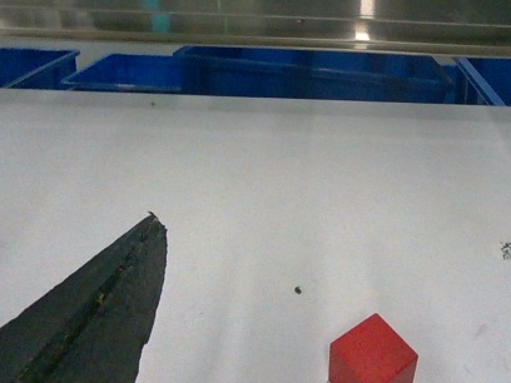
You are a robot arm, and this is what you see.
Query: How far must the end effector move forward until its tips are level with the magnetic block at pixel <372, 362>?
Result: 87 millimetres
Query: In the camera's picture, would you move the gripper up or down to point at the magnetic block at pixel <372, 362>?
Result: down
